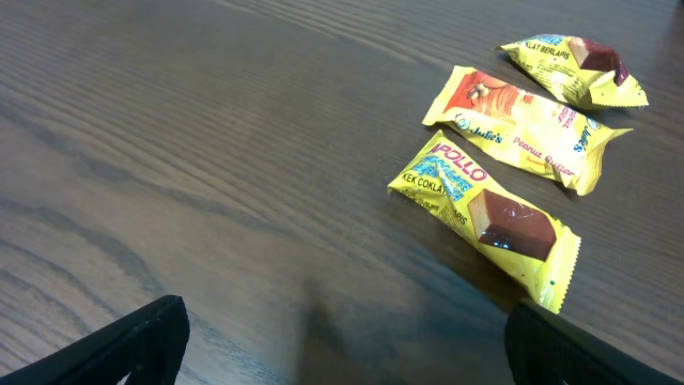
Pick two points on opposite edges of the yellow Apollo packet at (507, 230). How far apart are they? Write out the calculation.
Physical span ≈ 10.5 cm
Edge pixels: (414, 159), (570, 278)
Apparent span = √((570 − 414)² + (278 − 159)²) = 196 px
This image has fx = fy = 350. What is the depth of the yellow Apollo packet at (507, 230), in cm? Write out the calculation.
Distance from the camera = focal length × physical span ÷ apparent span = 350 × 10.5 ÷ 196 = 18.8 cm
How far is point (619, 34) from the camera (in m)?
0.317
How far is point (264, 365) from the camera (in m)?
0.169
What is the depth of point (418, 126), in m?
0.251
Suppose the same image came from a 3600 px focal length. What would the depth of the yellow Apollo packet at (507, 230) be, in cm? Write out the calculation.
Distance from the camera = focal length × physical span ÷ apparent span = 3600 × 10.5 ÷ 196 = 192.9 cm
